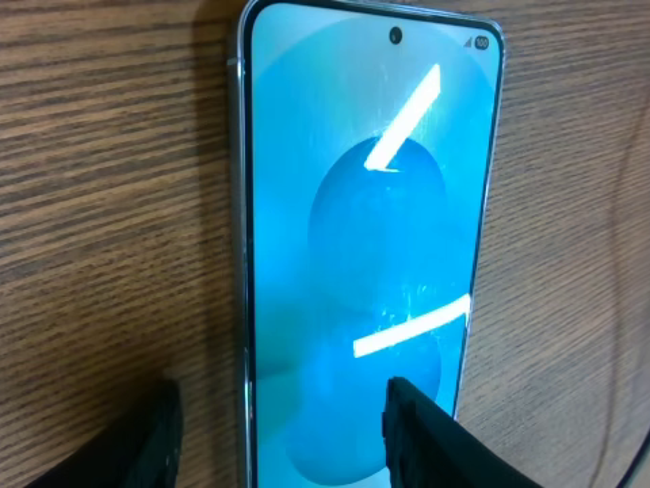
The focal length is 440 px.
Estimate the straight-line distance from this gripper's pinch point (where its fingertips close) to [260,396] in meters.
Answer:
0.007

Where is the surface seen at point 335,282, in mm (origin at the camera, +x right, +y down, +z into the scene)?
(2, 9, 101)

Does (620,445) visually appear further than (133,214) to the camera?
Yes

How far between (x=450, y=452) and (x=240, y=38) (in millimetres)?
75

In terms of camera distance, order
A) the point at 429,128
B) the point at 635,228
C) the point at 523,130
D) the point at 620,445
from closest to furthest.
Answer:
the point at 429,128 → the point at 523,130 → the point at 635,228 → the point at 620,445

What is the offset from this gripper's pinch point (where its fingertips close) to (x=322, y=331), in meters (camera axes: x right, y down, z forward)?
(0.009, -0.014, 0.008)

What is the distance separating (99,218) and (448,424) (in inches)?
2.75

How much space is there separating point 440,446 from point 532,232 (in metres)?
0.105

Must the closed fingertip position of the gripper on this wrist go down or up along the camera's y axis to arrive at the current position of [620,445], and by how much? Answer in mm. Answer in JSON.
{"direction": "down", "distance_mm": 73}

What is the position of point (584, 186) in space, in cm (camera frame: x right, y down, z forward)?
(9.0, -2.0, 16.2)

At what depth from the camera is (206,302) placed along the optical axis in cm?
9.3

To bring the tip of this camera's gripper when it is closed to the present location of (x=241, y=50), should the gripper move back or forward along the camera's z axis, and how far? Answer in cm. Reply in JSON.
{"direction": "back", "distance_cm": 1.7}

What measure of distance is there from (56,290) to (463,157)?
0.096 m

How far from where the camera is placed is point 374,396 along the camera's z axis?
0.118 m

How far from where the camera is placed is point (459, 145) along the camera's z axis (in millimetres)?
111

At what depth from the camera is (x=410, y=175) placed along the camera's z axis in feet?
0.345

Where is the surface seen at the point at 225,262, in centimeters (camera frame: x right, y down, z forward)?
(-2.1, 0.4, 9.3)

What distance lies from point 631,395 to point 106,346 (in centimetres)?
25.7

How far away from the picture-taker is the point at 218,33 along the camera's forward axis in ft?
0.264

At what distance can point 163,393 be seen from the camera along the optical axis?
8.1 centimetres

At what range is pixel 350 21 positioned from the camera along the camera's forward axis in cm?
8.6

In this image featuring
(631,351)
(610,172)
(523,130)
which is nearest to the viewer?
(523,130)

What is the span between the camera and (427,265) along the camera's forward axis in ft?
0.381

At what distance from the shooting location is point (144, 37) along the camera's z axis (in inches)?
2.90

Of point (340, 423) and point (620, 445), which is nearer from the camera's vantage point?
point (340, 423)

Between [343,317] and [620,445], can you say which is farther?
[620,445]

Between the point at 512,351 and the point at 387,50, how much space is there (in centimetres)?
11.9
